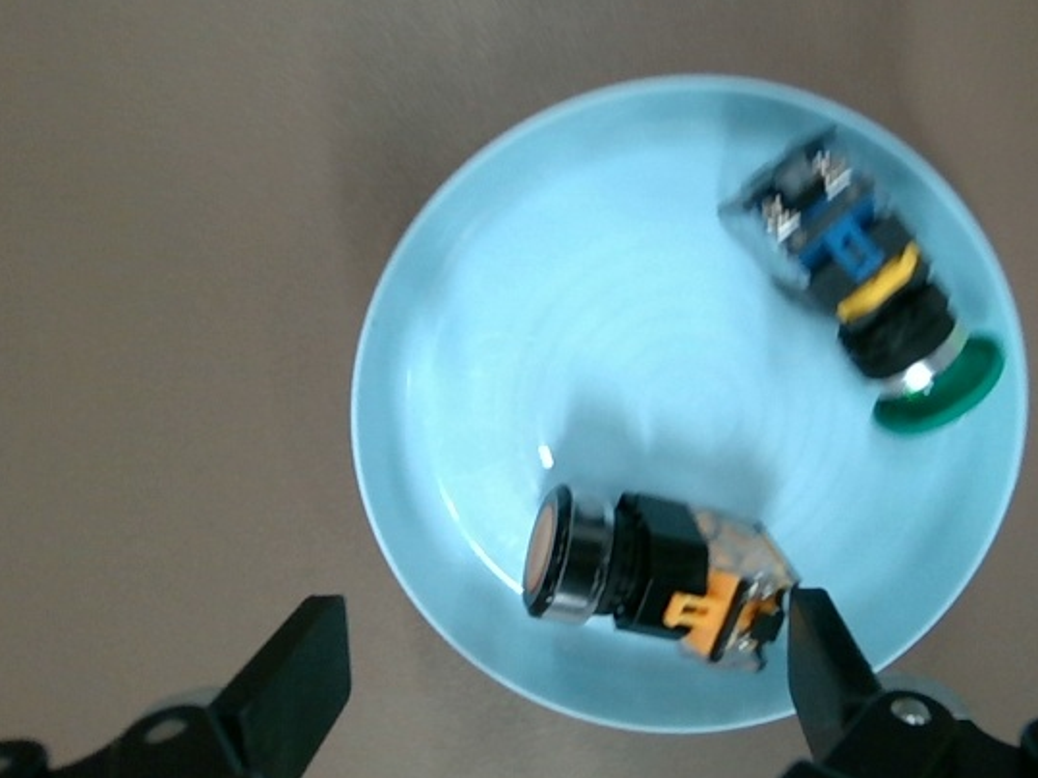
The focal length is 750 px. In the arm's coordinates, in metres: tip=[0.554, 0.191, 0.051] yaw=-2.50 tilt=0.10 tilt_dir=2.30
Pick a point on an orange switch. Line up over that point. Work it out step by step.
Orange switch: at (641, 566)
Spot straight below the gripper: (577, 556)
Offset right in the picture ~ 0.016 m
Offset up in the picture ~ -0.007 m
Picture right, in the arm's axes = (cos(yaw), sin(yaw)) = (cos(-2.50), sin(-2.50)) = (-0.801, -0.598)
Picture up, in the arm's axes = (-sin(yaw), cos(yaw)) = (0.598, -0.801)
Move = offset right * picture right + offset up * picture up = 0.016 * (-0.801, -0.598) + (-0.007) * (0.598, -0.801) = (-0.017, -0.004) m
Target = tip + move = (0.554, 0.191) + (-0.017, -0.004) = (0.537, 0.187) m
Length of the move = sqrt((-0.017)**2 + (-0.004)**2) = 0.017 m
Lined up to begin with (within 0.02 m)? 0.017 < 0.02, so yes
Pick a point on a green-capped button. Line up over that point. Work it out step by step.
Green-capped button: at (873, 286)
Spot straight below the gripper: (577, 556)
Offset right in the picture ~ 0.073 m
Offset up in the picture ~ 0.066 m
Picture right, in the arm's axes = (cos(yaw), sin(yaw)) = (cos(-2.50), sin(-2.50)) = (-0.801, -0.598)
Picture up, in the arm's axes = (-sin(yaw), cos(yaw)) = (0.598, -0.801)
Move = offset right * picture right + offset up * picture up = 0.073 * (-0.801, -0.598) + 0.066 * (0.598, -0.801) = (-0.019, -0.097) m
Target = tip + move = (0.554, 0.191) + (-0.019, -0.097) = (0.535, 0.094) m
Length of the move = sqrt((-0.019)**2 + (-0.097)**2) = 0.099 m
Lined up to begin with (within 0.02 m)? 0.099 >= 0.02, so no
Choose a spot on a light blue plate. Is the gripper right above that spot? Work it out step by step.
Light blue plate: at (577, 298)
Spot straight below the gripper: (577, 556)
Offset right in the picture ~ 0.000 m
Offset up in the picture ~ 0.059 m
Picture right, in the arm's axes = (cos(yaw), sin(yaw)) = (cos(-2.50), sin(-2.50)) = (-0.801, -0.598)
Picture up, in the arm's axes = (-sin(yaw), cos(yaw)) = (0.598, -0.801)
Move = offset right * picture right + offset up * picture up = 0.000 * (-0.801, -0.598) + 0.059 * (0.598, -0.801) = (0.035, -0.047) m
Target = tip + move = (0.554, 0.191) + (0.035, -0.047) = (0.589, 0.144) m
Length of the move = sqrt(0.035**2 + (-0.047)**2) = 0.059 m
Lined up (within 0.02 m)? 0.059 >= 0.02, so no
